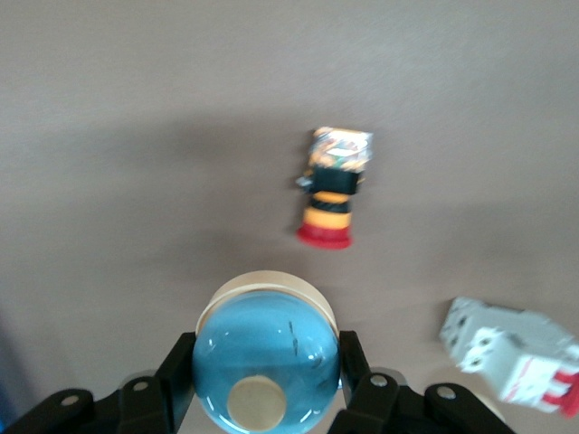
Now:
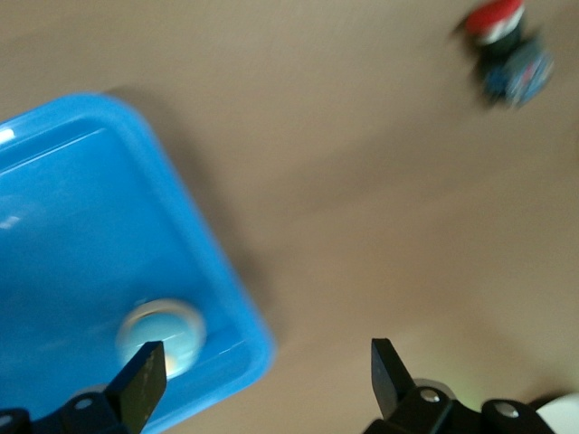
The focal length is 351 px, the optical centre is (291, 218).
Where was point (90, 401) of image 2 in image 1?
on the gripper
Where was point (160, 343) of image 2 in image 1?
on the gripper
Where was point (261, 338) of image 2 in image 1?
out of view
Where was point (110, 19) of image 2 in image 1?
out of view
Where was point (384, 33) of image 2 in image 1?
[192, 292]
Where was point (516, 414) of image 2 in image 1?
on the gripper
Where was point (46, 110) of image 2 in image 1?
out of view
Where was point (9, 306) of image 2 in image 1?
out of view
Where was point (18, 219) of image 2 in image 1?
out of view
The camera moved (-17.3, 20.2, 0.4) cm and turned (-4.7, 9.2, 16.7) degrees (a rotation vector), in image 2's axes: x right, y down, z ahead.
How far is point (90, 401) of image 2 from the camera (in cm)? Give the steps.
Match in image 1: it moves with the camera, so can't triangulate
Depth ≈ 10.3 cm
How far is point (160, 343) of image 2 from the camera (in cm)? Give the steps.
Match in image 1: it moves with the camera, so can't triangulate
Depth ≈ 14.4 cm
